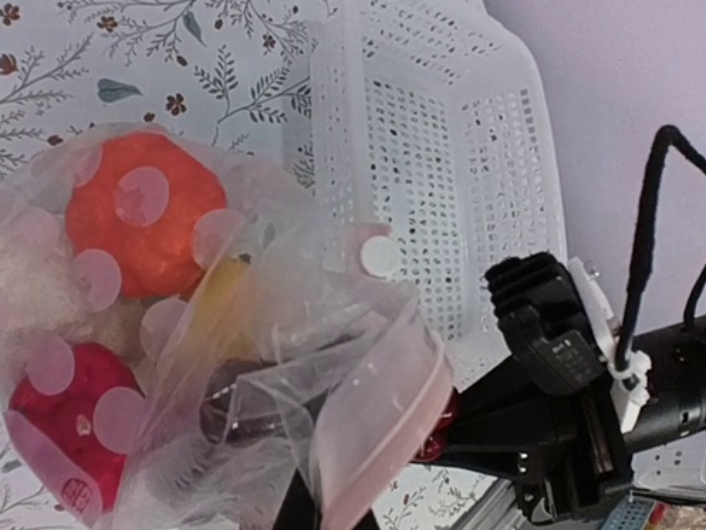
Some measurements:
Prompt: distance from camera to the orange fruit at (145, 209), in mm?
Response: 195 mm

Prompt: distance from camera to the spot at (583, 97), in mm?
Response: 616 mm

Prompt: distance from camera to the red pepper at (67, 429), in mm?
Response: 174 mm

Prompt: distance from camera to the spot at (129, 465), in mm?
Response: 173 mm

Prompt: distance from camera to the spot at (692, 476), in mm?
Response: 413 mm

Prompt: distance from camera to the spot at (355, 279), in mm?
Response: 179 mm

